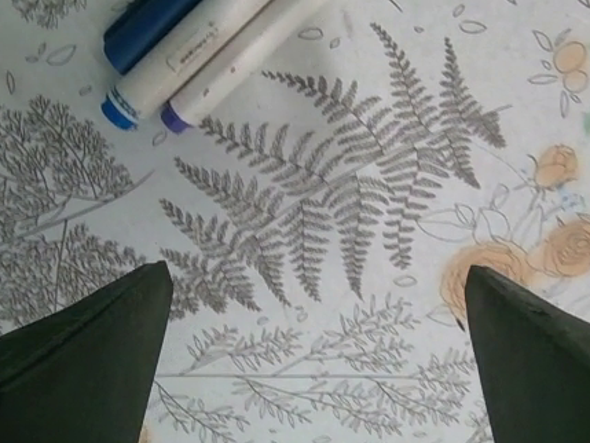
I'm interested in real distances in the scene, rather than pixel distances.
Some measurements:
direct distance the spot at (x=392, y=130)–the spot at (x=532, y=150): 6cm
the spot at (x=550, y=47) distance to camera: 22cm
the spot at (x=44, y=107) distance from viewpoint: 22cm
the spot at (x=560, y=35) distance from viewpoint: 21cm
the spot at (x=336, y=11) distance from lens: 21cm
